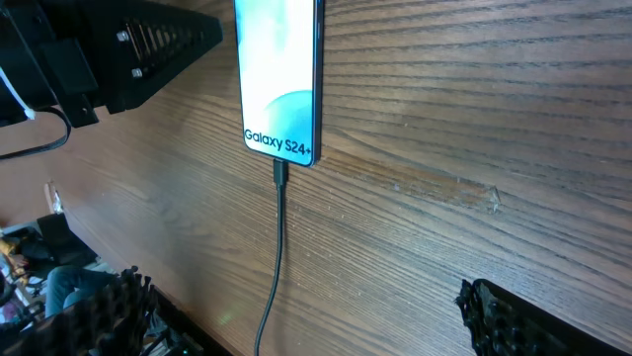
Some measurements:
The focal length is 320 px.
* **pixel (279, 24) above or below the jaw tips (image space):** above
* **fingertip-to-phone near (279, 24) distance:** 0.185 m
